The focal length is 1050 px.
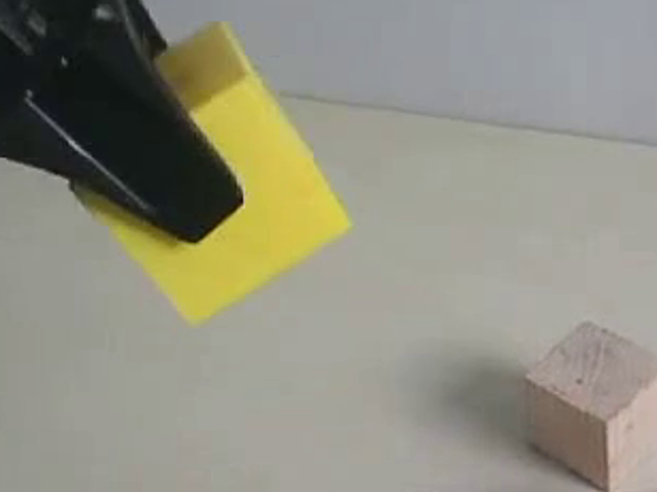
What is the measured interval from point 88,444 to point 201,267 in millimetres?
272

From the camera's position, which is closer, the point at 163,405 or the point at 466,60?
the point at 163,405

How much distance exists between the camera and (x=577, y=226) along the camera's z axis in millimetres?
651

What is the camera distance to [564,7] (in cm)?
67.0

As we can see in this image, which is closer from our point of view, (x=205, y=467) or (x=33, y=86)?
(x=33, y=86)

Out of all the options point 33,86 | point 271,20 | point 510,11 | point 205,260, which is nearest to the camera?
point 33,86

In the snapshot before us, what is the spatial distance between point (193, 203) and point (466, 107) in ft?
1.510

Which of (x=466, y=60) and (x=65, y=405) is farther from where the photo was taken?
(x=466, y=60)

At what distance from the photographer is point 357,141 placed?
2.545ft

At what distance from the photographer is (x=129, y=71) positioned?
1.017 feet

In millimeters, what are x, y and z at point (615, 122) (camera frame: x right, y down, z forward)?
(194, -83, 706)

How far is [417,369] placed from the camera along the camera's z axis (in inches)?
22.99

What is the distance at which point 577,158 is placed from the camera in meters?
0.705

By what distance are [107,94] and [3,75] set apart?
0.029 metres

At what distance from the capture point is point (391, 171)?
0.738 m

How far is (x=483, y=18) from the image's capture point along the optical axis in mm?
708

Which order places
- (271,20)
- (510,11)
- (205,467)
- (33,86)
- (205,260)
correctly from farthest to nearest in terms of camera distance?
1. (271,20)
2. (510,11)
3. (205,467)
4. (205,260)
5. (33,86)

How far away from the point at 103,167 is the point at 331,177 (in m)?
0.431

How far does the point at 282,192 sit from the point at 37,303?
395 millimetres

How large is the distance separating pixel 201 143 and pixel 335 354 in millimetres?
298

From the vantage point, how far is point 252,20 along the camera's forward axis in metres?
0.821

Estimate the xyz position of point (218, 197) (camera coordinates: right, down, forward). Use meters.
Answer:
(-0.035, -0.015, 0.336)

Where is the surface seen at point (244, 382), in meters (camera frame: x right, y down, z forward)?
(-0.048, 0.079, 0.605)
